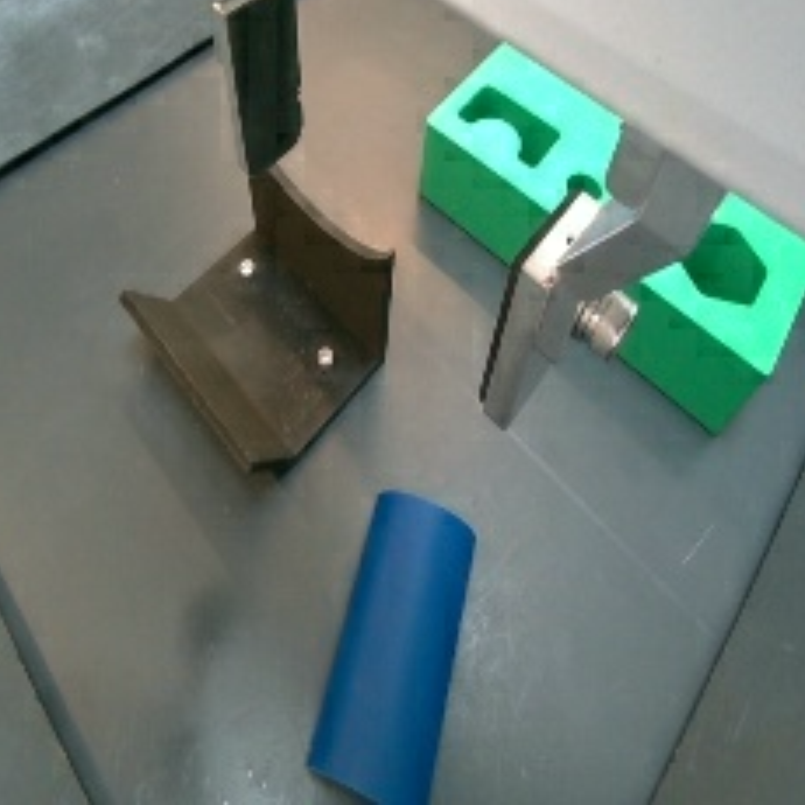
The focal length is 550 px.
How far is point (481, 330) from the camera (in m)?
0.356
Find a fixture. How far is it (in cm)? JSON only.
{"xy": [264, 348], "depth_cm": 33.9}
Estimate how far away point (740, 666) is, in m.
0.254
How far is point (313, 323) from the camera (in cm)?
34.8
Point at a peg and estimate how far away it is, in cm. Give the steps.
Position in the image: (400, 638)
Endpoints: (340, 639), (454, 660)
Apparent size = sqrt((454 - 340)**2 + (660 - 639)**2) = 116 px
Physical size ~ 5.2 cm
Distance from the camera = focal length * physical size / apparent size = 550 * 5.2 / 116 = 24.7 cm
